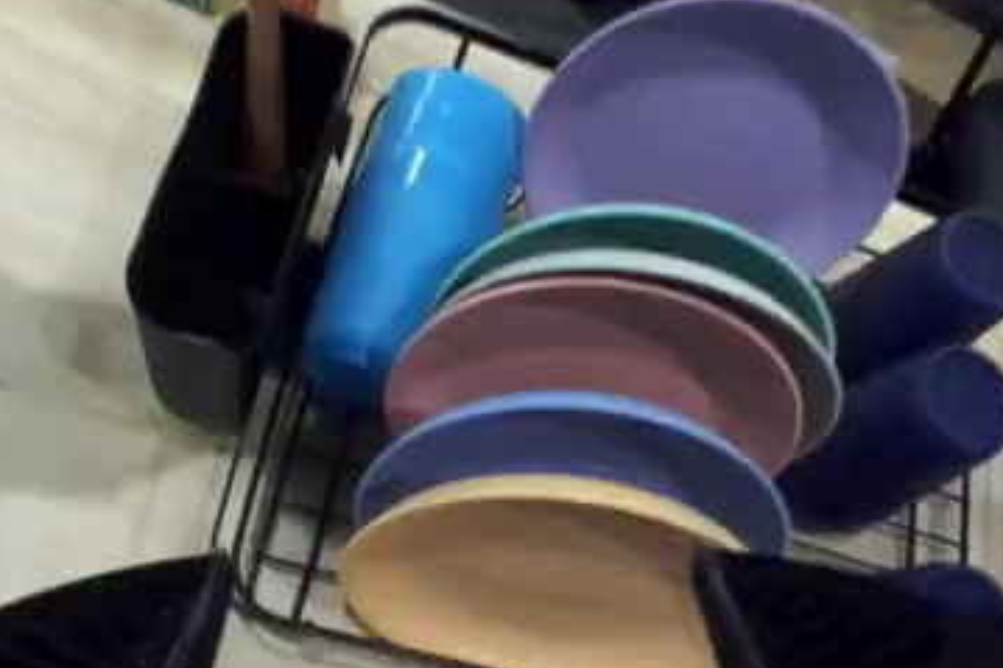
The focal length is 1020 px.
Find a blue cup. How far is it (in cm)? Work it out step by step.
Pixel: (431, 185)
Endpoints: (346, 404), (476, 80)
Apparent size = sqrt((476 - 346)^2 + (404 - 80)^2) = 349 px
Physical size ≈ 16.0 cm
Distance = focal length * physical size / apparent size = 1020 * 16.0 / 349 = 46.8 cm
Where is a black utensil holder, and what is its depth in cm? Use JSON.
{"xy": [222, 269], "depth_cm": 47.6}
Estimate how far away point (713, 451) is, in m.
0.361
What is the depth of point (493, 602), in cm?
44.7
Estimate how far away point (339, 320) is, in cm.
44.2
